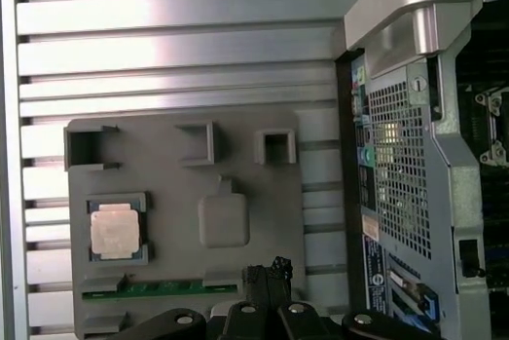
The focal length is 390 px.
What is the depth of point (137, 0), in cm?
37.4
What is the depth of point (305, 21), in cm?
37.5
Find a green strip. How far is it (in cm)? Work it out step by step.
Location: (167, 288)
Edges: (83, 293), (231, 285)
Size in the image = √((231 − 83)² + (293 − 285)²) = 148 px
Physical size ≈ 13.0 cm
Depth = focal length × physical size ÷ size in the image = 390 × 13.0 ÷ 148 = 34.3 cm
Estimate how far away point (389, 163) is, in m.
0.28
